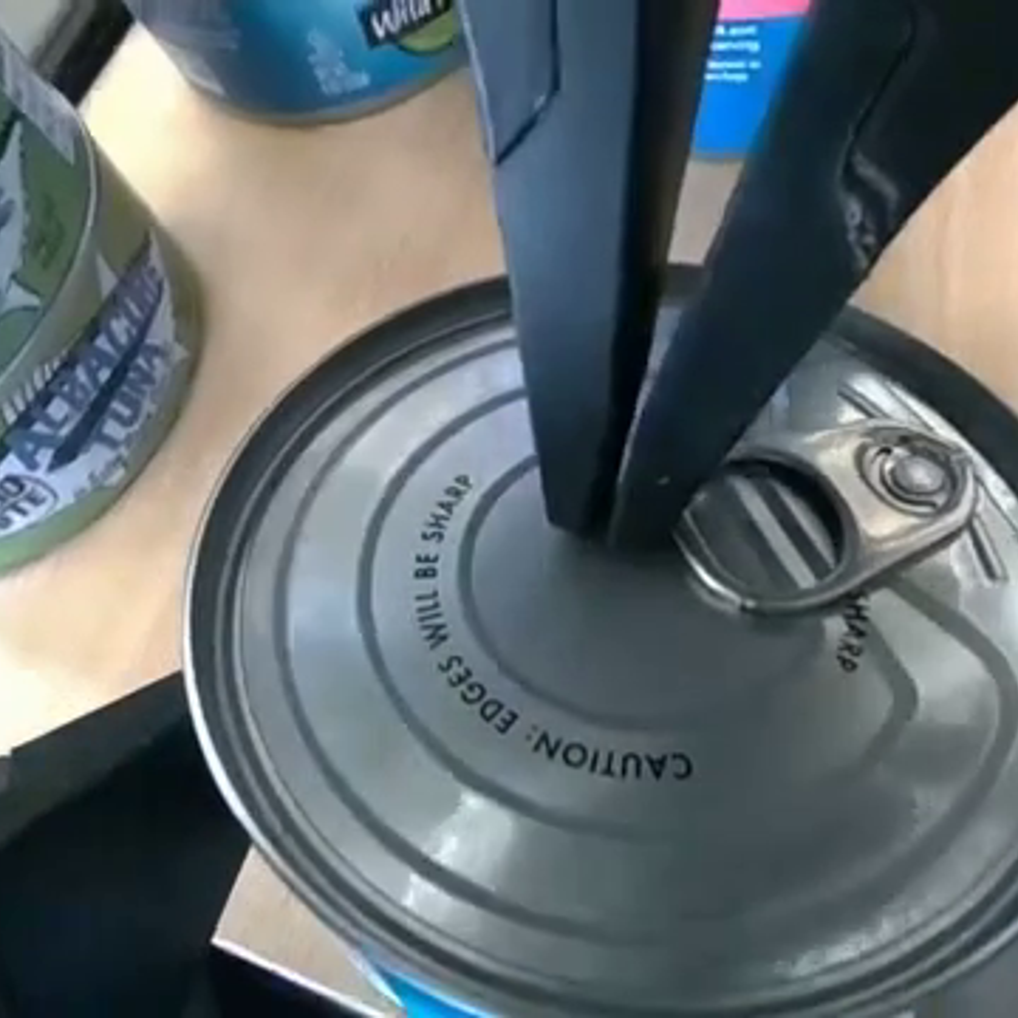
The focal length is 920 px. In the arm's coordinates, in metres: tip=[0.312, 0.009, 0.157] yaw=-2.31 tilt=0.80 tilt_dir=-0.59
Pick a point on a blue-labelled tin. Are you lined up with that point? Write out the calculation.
Blue-labelled tin: pixel (306, 60)
Spot straight below the gripper: (635, 677)
Gap right in the picture: about -0.057 m
Gap up in the picture: about 0.122 m
Picture right, in the arm's axes = (cos(yaw), sin(yaw)) = (cos(-2.31), sin(-2.31)) = (-0.674, -0.739)
Picture up, in the arm's axes = (-sin(yaw), cos(yaw)) = (0.739, -0.674)
Move = gap right * picture right + gap up * picture up = -0.057 * (-0.674, -0.739) + 0.122 * (0.739, -0.674) = (0.129, -0.040) m
New position = tip + move = (0.312, 0.009) + (0.129, -0.040) = (0.441, -0.031) m
Distance to move = sqrt(0.129^2 + (-0.040)^2) = 0.135 m
Lined up (within 0.02 m)? 0.135 >= 0.02, so no
